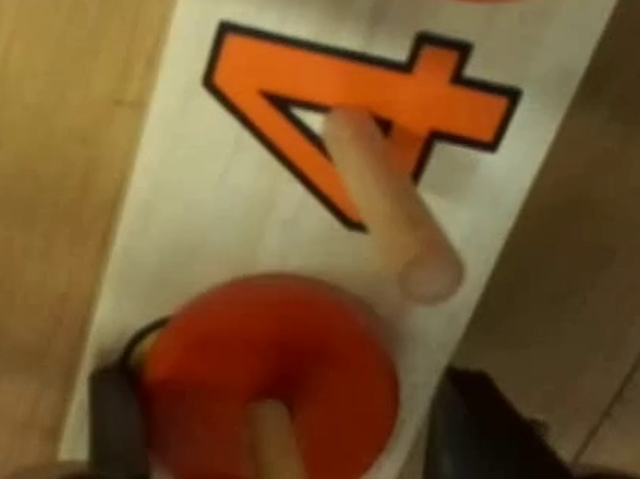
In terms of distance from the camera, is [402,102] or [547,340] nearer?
[402,102]

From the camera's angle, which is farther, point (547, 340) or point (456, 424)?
point (547, 340)

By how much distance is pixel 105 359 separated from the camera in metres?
0.17

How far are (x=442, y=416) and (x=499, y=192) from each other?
34mm

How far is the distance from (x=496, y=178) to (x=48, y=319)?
71 mm

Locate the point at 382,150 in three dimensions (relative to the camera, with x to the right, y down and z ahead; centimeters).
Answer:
(0.8, -1.2, 15.1)

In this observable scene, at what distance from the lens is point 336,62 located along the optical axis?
154 mm

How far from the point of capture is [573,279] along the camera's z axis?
18.1 centimetres

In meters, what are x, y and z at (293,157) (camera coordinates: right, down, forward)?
(-0.004, -0.012, 0.159)

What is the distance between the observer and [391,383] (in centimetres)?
17.1

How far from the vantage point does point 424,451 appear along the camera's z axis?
19.3 cm

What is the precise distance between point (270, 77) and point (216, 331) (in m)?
0.04

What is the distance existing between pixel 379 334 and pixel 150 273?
36 mm

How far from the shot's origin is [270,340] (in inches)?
6.47

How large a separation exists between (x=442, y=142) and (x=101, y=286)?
2.16 inches

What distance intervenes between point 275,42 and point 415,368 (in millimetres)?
59

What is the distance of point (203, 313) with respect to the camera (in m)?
0.16

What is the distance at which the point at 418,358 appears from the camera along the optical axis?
0.18 metres

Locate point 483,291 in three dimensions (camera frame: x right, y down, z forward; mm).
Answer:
(24, 8, 180)

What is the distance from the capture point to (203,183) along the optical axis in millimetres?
159
